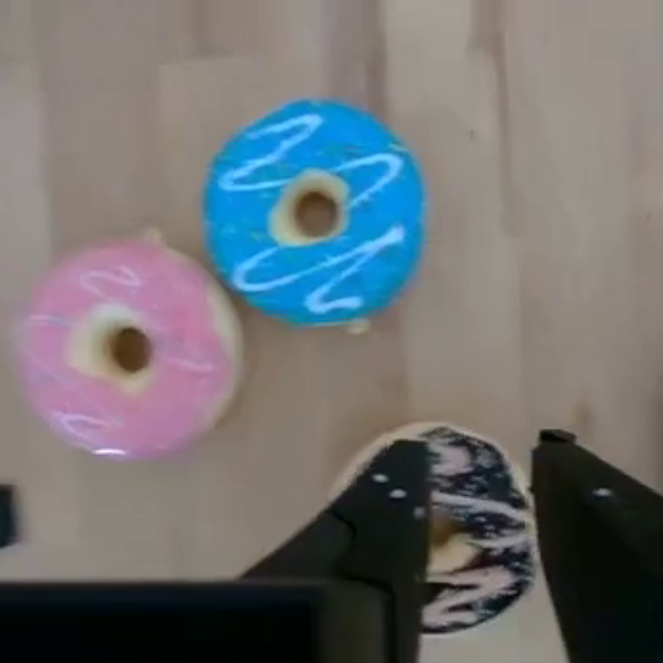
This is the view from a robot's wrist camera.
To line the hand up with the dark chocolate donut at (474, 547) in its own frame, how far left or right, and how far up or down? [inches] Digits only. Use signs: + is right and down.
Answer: [0.4, 3.8]
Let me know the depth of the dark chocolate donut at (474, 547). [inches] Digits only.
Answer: 9.1
